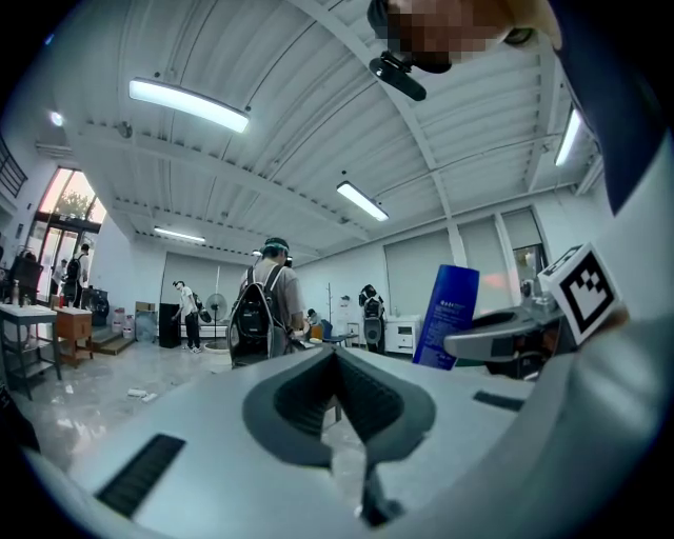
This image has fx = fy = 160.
Q: Is the spot at pixel (x=410, y=184) nearer the camera than the spot at pixel (x=310, y=298) is?
A: Yes
Q: Find how much deeper the spot at pixel (x=415, y=287) is than the spot at pixel (x=345, y=132) in this image. Answer in metres. Round it. Digits only.
A: 1.9
Q: Report the depth value at the spot at pixel (x=229, y=194). Answer in metres. Round it. Digits only.
A: 2.2
Q: What is the distance between the camera and the spot at pixel (x=431, y=137) in metres? Round it. Digits only.
A: 1.4
